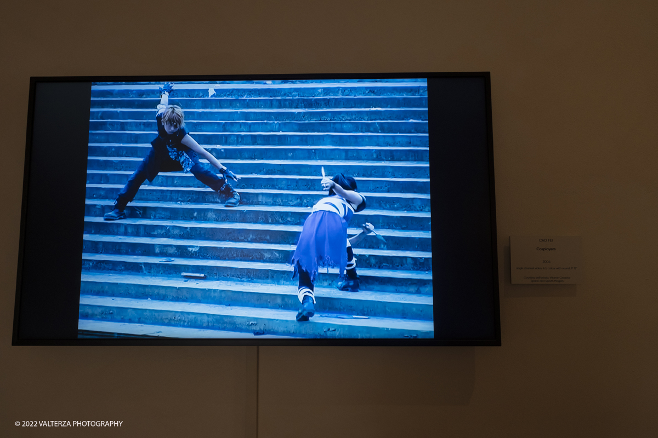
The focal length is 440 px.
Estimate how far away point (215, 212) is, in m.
1.156
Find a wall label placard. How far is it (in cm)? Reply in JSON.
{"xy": [546, 259], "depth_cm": 116.4}
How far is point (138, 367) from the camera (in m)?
1.165
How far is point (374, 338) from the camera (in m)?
1.113
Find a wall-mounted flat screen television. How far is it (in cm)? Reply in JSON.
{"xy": [260, 211], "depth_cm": 115.2}
